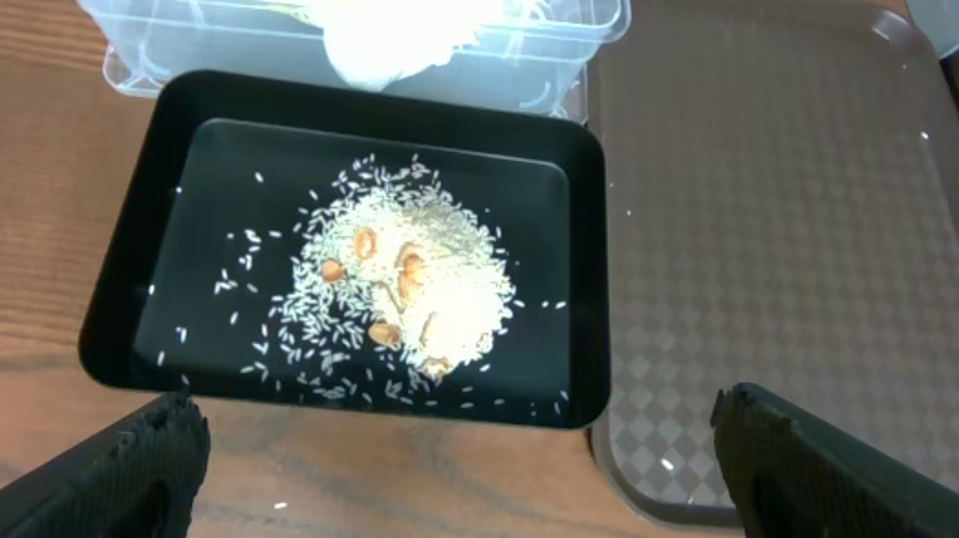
Question: In the wrist camera image, does the shallow black tray at (237, 127) need to be moved right or left to be at the dark brown serving tray at (809, 282)?
Answer: right

Question: Estimate the width of the shallow black tray at (237, 127): is it above 10 cm? Yes or no?
Answer: yes

Question: If the robot picked up the dark brown serving tray at (809, 282), which way would it have to carry it in the image to reach the shallow black tray at (237, 127), down or up?
Answer: up

